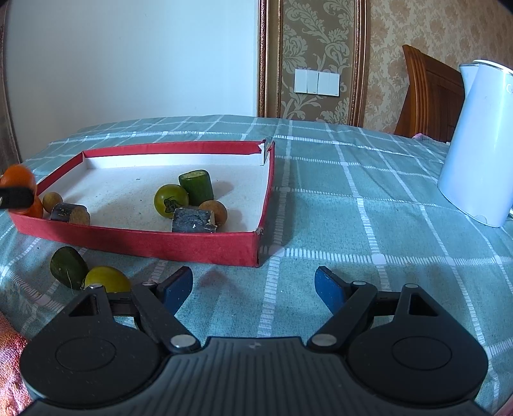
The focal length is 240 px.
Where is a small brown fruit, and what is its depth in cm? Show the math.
Location: (221, 210)
Edge pixels: (205, 201), (225, 220)
Size in the image = sqrt((225 - 205)^2 + (220 - 201)^2) = 28 px
Actual size ≈ 2.5 cm
Distance from the camera = focal length * actual size / size in the image = 240 * 2.5 / 28 = 21.4 cm
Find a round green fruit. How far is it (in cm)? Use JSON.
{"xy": [172, 197], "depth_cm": 21.1}
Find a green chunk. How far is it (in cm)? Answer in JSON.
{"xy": [68, 268], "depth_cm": 13.9}
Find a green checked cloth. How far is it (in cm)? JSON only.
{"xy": [357, 204], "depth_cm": 25.6}
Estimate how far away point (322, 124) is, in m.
0.554
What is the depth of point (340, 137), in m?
0.466
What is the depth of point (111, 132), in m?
0.546
